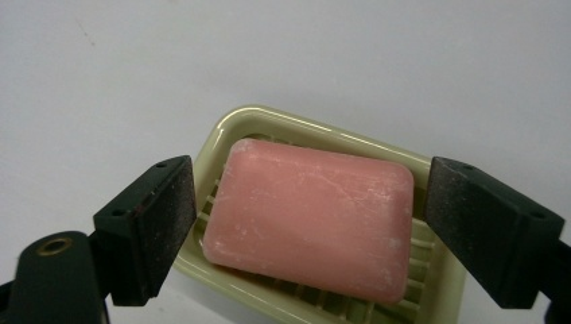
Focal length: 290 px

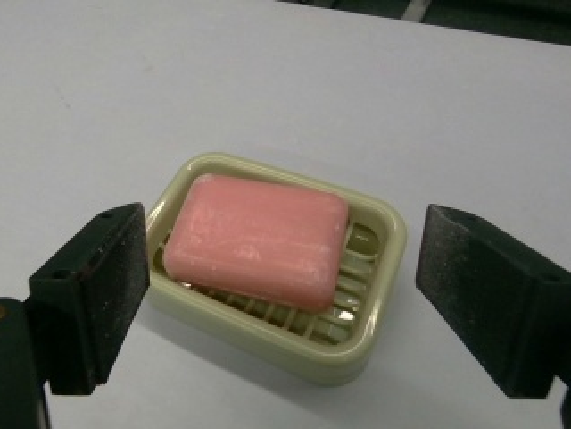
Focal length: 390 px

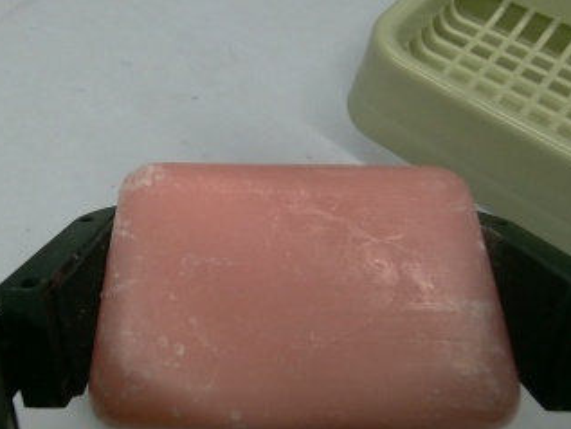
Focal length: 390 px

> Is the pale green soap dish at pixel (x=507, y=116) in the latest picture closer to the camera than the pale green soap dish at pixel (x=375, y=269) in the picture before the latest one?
Yes.
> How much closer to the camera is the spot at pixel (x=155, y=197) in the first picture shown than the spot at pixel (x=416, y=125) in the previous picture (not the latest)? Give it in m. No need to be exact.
0.19 m.
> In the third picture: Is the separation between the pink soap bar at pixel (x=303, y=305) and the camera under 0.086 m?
Yes.
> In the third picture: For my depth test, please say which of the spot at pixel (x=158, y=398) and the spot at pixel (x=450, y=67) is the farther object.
The spot at pixel (x=450, y=67).
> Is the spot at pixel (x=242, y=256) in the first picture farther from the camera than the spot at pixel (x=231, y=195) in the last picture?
Yes.
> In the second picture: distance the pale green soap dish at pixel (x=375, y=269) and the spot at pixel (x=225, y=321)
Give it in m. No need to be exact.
About 0.07 m.
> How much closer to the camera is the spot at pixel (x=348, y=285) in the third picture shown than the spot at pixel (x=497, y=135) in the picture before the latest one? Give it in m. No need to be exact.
0.19 m.
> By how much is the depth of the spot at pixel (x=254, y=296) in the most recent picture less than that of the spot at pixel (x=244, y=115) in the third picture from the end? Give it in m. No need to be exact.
0.08 m.
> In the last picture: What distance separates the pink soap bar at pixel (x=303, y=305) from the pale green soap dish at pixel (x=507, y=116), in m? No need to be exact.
About 0.09 m.
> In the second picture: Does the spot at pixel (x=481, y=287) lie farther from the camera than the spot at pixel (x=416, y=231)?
No.
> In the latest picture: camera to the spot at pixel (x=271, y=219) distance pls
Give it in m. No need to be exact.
About 0.07 m.
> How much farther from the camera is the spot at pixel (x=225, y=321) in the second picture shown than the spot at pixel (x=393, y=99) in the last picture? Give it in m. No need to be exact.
0.03 m.
